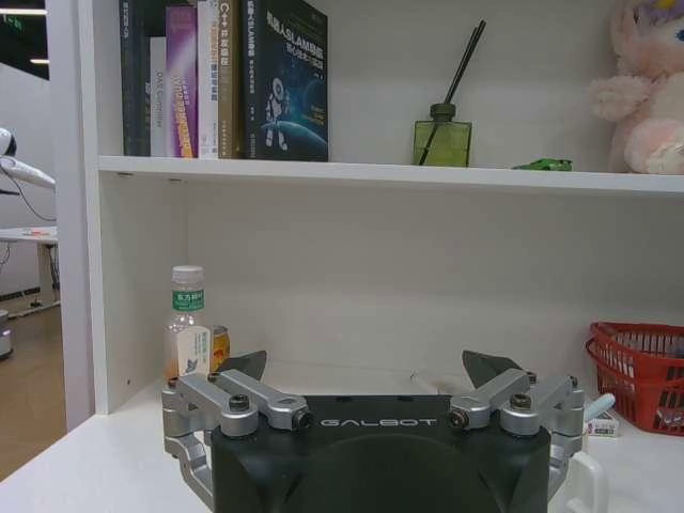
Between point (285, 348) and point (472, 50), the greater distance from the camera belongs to point (285, 348).
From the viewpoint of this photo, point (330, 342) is 776 mm away.
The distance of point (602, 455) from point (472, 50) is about 599 mm.
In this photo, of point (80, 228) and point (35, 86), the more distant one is point (35, 86).
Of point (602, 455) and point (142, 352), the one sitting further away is point (142, 352).
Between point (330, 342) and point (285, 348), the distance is 86 mm.
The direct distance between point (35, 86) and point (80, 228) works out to 4638 mm.
